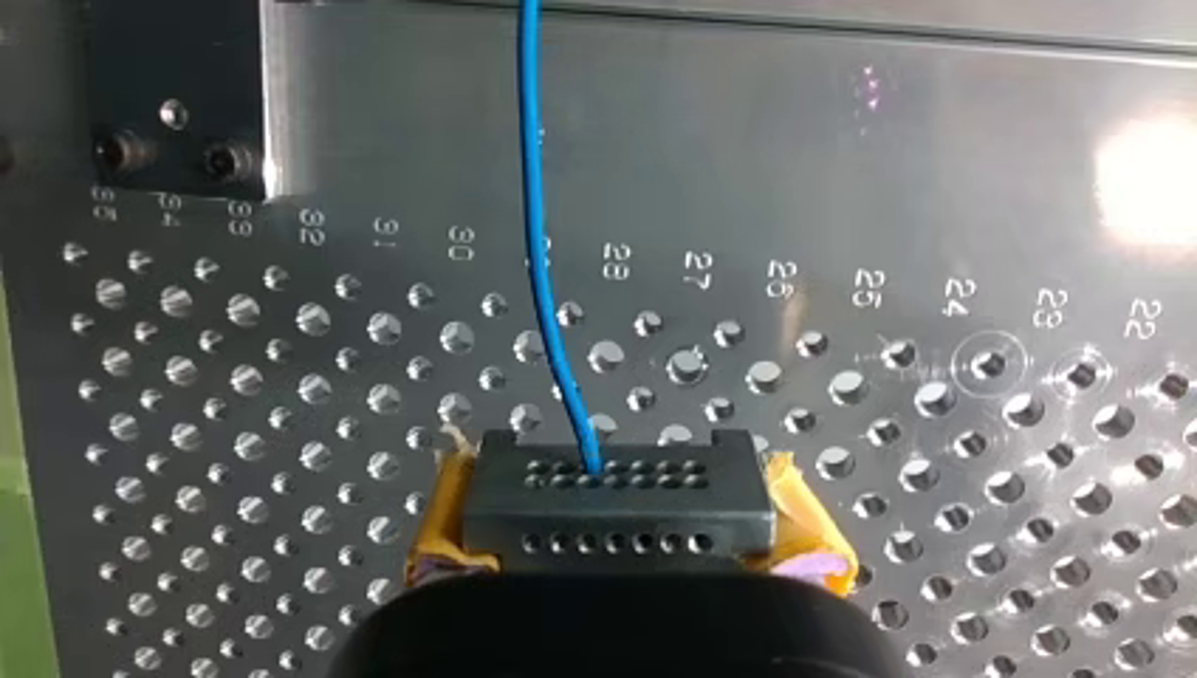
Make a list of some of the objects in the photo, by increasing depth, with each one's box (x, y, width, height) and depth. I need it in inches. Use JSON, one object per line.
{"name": "black metal bracket", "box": [463, 429, 313, 144], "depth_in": 4.3}
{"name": "black metal bracket", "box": [85, 0, 180, 201], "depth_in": 8.3}

